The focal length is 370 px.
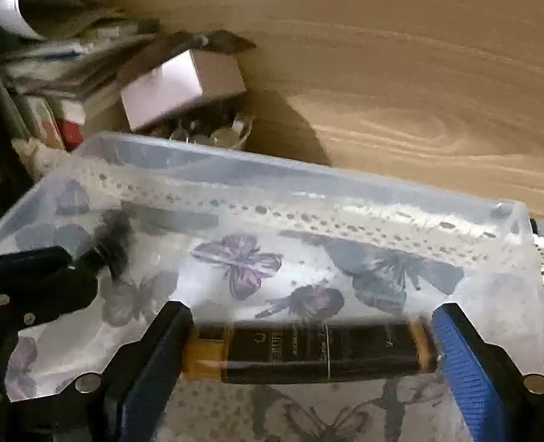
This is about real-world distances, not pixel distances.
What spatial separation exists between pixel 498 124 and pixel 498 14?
0.282 ft

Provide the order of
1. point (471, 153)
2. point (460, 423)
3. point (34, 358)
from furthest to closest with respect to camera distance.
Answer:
point (471, 153) → point (34, 358) → point (460, 423)

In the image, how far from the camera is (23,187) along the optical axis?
26.9 centimetres

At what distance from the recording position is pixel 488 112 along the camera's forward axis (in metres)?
0.235

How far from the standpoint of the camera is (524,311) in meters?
0.122

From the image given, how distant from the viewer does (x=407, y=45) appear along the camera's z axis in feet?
0.754

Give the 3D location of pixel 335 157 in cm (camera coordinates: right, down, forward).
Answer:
(5.4, -5.5, 31.2)

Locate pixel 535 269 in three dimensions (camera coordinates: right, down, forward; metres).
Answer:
(0.107, 0.020, 0.122)

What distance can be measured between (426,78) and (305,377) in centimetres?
22.9

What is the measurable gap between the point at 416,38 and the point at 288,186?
0.472 feet

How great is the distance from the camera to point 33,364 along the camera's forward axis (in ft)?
0.576

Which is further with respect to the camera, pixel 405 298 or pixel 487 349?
pixel 405 298

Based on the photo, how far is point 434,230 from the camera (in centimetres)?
23.3

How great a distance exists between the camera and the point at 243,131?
26.7 cm

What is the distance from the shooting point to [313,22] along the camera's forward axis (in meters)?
0.244

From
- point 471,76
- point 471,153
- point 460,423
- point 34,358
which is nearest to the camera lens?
point 460,423

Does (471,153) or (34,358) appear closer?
(34,358)

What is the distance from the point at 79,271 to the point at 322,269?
0.140m

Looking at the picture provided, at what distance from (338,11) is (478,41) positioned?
102 millimetres

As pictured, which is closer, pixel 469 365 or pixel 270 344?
pixel 469 365

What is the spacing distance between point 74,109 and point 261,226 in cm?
16.5

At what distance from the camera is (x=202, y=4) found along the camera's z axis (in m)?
0.263

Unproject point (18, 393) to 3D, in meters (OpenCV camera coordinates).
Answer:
(-0.150, 0.099, 0.161)
